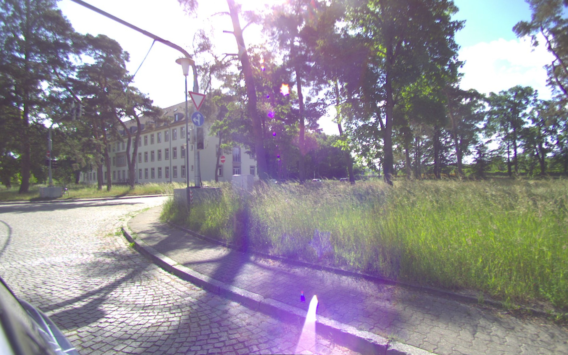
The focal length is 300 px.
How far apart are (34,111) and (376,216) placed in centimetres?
3963

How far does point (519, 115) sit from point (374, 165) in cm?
8223

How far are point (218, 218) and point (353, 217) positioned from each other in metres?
4.02

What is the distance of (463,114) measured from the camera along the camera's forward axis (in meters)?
42.0

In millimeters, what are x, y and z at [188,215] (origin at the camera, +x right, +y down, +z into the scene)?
(-2799, 1166, 9107)

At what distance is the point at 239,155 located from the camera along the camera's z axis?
57.8 m

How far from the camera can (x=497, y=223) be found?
3.66 meters

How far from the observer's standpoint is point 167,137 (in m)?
62.7

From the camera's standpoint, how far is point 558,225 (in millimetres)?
3380

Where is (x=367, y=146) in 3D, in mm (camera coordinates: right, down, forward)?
(6234, -2059, 21001)

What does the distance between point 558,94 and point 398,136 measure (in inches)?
1453

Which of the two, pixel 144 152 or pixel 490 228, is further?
pixel 144 152

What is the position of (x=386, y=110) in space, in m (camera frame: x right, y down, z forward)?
(7.12, -4.26, 19.72)

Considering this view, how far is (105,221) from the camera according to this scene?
11365mm

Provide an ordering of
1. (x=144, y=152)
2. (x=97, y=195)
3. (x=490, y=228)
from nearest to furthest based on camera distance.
(x=490, y=228) < (x=97, y=195) < (x=144, y=152)

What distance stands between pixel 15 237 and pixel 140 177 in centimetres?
6280

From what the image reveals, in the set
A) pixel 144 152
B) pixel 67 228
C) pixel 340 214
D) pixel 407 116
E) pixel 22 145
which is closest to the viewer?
pixel 340 214

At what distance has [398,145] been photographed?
2096 centimetres

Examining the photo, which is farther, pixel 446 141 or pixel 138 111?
pixel 446 141

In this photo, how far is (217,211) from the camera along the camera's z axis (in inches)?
317

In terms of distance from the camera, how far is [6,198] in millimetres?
25297

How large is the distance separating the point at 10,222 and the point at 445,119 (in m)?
21.5

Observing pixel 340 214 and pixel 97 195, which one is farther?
pixel 97 195
